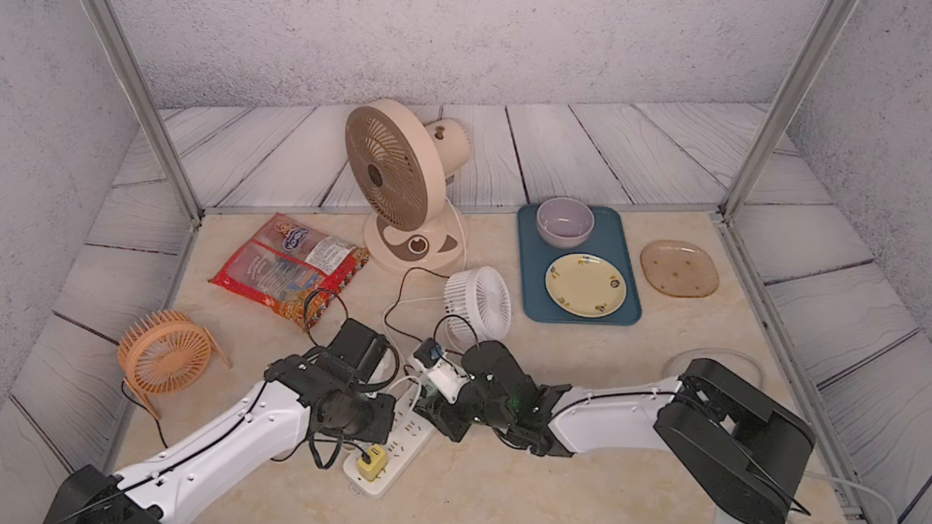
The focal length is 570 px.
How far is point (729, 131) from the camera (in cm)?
112.8
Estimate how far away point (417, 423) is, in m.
0.887
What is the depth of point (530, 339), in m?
1.029
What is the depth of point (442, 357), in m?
0.792
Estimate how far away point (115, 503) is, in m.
0.428
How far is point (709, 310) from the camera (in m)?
1.066
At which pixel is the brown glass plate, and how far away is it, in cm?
(679, 269), 112.7 cm
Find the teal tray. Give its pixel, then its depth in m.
(607, 238), 1.164 m
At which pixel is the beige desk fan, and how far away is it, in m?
(400, 164), 0.935 m
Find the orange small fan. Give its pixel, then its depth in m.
(162, 350), 0.889 m
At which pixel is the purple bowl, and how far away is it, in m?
(564, 221), 1.165 m
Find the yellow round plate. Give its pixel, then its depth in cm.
(579, 283), 109.4 cm
